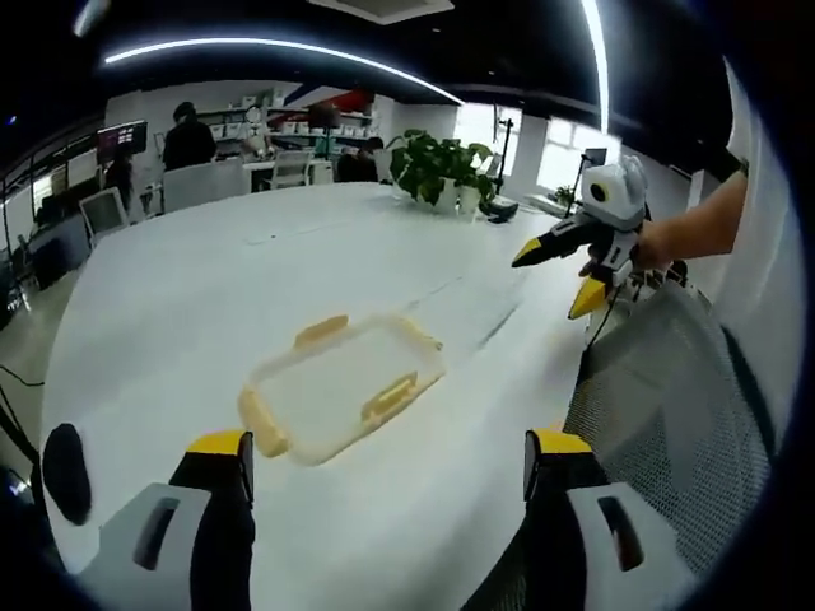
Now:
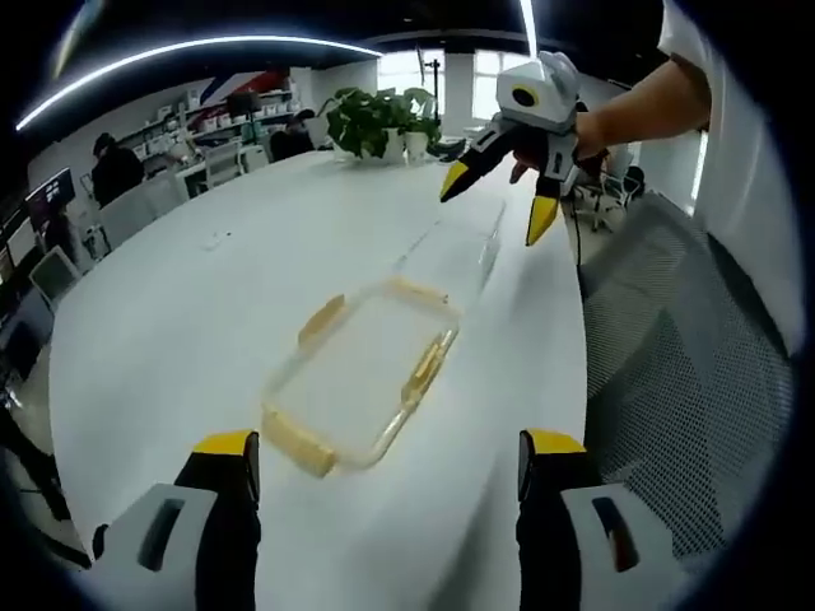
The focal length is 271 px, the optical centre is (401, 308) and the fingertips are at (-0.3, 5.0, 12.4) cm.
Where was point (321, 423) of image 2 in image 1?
[288, 414]
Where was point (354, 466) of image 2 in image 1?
[301, 459]
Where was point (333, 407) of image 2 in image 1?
[302, 405]
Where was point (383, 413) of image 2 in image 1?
[344, 424]
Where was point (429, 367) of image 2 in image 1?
[396, 397]
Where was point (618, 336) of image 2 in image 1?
[603, 418]
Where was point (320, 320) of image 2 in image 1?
[319, 331]
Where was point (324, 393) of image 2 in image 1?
[300, 392]
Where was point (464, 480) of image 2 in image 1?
[391, 501]
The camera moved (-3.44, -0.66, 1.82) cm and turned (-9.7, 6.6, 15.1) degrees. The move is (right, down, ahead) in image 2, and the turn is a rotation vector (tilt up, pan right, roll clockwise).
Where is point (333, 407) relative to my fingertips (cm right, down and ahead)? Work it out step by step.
In image 1: (302, 405)
Lens distortion: small
With the camera's turn undone = (302, 405) rotated by (9.7, -6.6, -15.1) degrees = (295, 385)
Disparity in x = 295 - 333 = -38 px
Pixels from centre = 295 - 401 = -106 px
Depth = (focal length × move right - pixels from centre × move ahead) / disparity = (271 × (-3.44) - (-106) × 1.82) / (-38) = (-932.24 - (-192.92)) / (-38) = -739.32 / (-38) = 19.5 cm
Right of the camera ≈ -5.3 cm
Down from the camera ≈ 7.6 cm
Offset = (right, down, depth) - fingertips = (-5.3, 7.6, 19.5) - (-0.3, 5.0, 12.4) = (-5.0, 2.6, 7.1) cm
Between the fingers? no
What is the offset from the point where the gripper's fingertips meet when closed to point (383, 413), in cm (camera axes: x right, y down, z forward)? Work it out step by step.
In image 1: (344, 424)
Lens distortion: small
With the camera's turn undone = (344, 424) rotated by (9.7, -6.6, -15.1) degrees = (341, 390)
Disparity in x = 341 - 383 = -42 px
Pixels from centre = 341 - 401 = -60 px
Depth = (focal length × move right - pixels from centre × move ahead) / disparity = (271 × (-3.44) - (-60) × 1.82) / (-42) = (-932.24 - (-109.2)) / (-42) = -823.04 / (-42) = 19.6 cm
Right of the camera ≈ -1.3 cm
Down from the camera ≈ 8.0 cm
Offset = (right, down, depth) - fingertips = (-1.3, 8.0, 19.6) - (-0.3, 5.0, 12.4) = (-1.0, 3.0, 7.2) cm
Between the fingers? no
